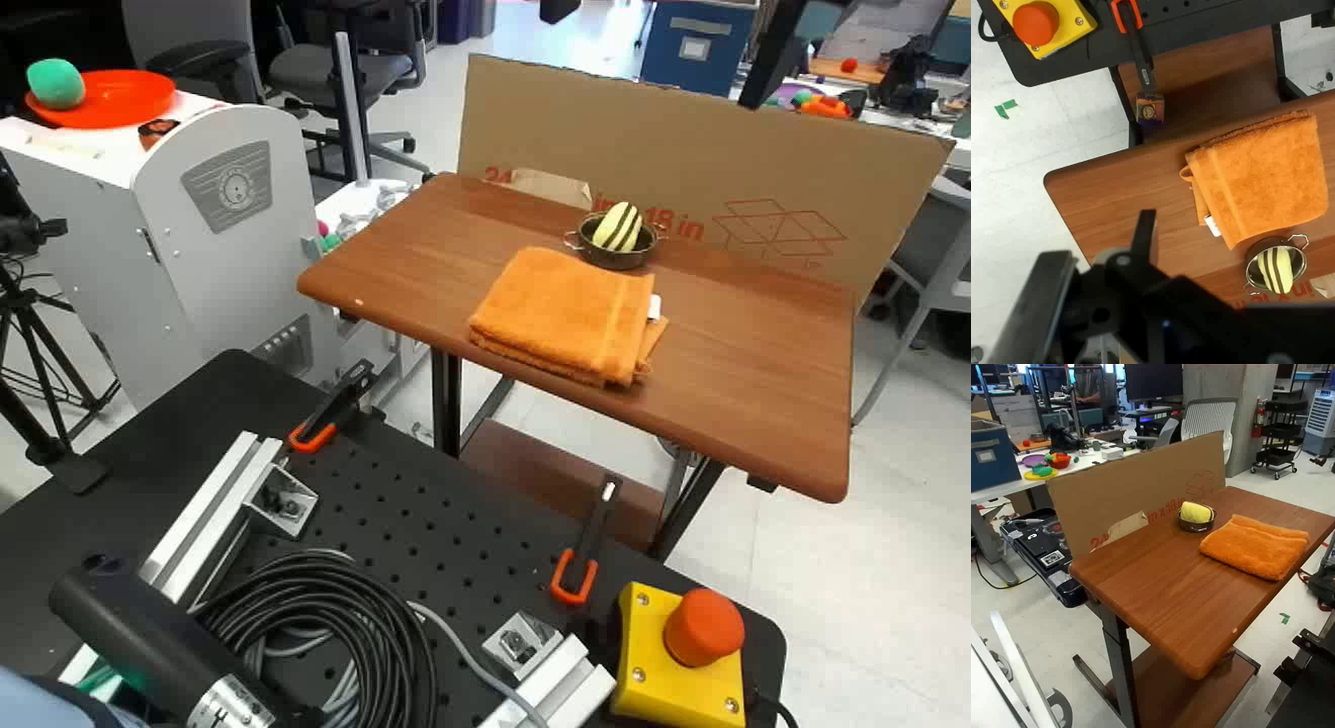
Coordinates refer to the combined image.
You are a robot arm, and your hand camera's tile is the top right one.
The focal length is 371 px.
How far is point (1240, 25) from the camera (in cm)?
47.1
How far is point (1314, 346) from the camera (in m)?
0.083
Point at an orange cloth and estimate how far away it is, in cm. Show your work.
Pixel: (1267, 182)
Opposite edges: (1195, 203), (1322, 157)
Size in the image = √((1322 - 1195)² + (203 - 157)²) = 135 px
Actual size ≈ 19.4 cm
Distance from the camera = focal length × actual size / size in the image = 371 × 19.4 / 135 = 53.3 cm
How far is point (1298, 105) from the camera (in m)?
0.503
